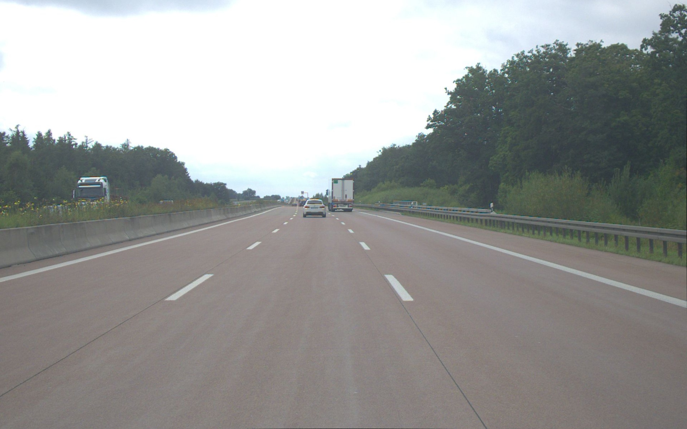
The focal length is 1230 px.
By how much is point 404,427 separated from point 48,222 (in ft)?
78.0

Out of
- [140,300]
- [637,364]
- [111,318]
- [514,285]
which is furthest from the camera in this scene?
[514,285]

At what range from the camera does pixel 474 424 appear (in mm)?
8255

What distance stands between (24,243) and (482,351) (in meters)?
17.7

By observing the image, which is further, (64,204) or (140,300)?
(64,204)

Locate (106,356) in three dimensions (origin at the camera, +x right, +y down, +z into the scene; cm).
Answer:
(-223, 138, 1164)

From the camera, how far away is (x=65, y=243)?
1239 inches

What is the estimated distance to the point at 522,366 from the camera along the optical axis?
36.6 ft

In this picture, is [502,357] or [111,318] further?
[111,318]

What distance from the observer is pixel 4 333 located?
13.6 m

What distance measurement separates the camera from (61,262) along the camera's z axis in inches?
1083

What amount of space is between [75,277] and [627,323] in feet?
37.7

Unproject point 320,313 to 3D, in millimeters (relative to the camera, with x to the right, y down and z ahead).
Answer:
(-271, 1348, 16127)

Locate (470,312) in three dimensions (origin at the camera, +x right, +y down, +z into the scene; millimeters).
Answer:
(1712, 1351, 16193)

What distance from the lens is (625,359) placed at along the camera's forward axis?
1176cm

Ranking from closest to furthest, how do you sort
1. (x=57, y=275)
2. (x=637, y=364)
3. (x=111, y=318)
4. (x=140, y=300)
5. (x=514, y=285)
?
(x=637, y=364)
(x=111, y=318)
(x=140, y=300)
(x=514, y=285)
(x=57, y=275)

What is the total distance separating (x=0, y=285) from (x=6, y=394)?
11623 millimetres

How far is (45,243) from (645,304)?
16664 mm

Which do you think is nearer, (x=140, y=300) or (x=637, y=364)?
(x=637, y=364)

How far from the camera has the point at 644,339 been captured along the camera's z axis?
523 inches

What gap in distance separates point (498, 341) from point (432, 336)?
758 mm

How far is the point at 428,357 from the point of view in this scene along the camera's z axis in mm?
11762

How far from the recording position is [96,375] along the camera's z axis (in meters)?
10.5
